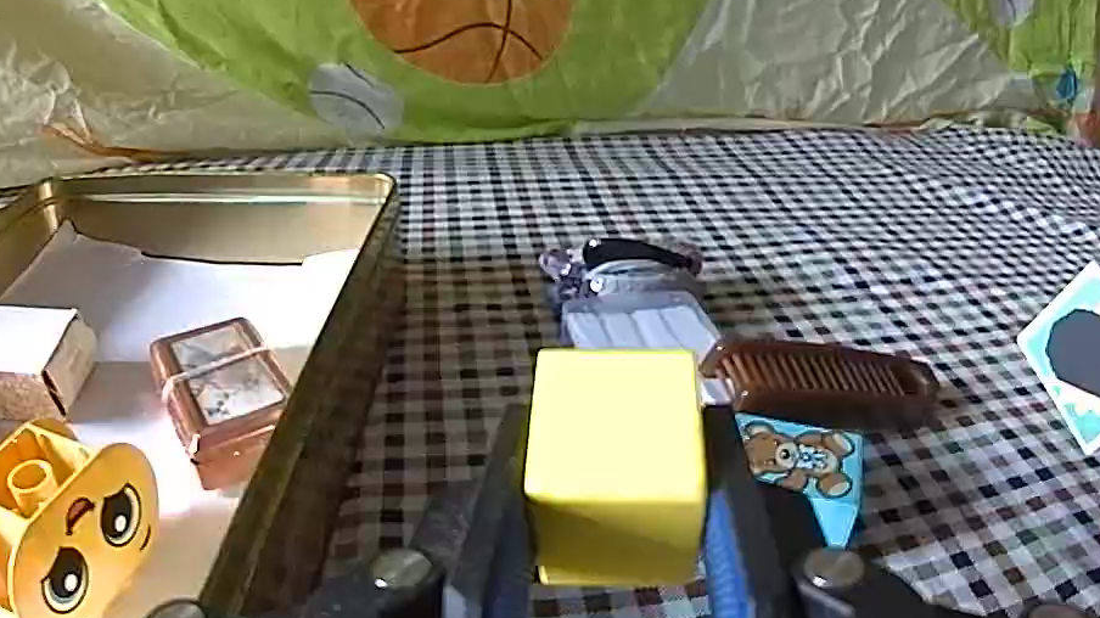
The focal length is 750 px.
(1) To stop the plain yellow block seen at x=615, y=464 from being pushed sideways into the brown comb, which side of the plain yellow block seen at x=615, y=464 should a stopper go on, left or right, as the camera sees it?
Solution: right
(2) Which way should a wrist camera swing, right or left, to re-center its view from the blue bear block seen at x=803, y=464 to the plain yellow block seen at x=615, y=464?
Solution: left
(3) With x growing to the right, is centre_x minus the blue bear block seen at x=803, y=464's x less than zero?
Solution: yes
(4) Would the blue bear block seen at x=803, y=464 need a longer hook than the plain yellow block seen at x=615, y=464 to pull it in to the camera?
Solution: yes
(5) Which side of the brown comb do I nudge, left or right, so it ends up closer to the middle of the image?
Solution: right
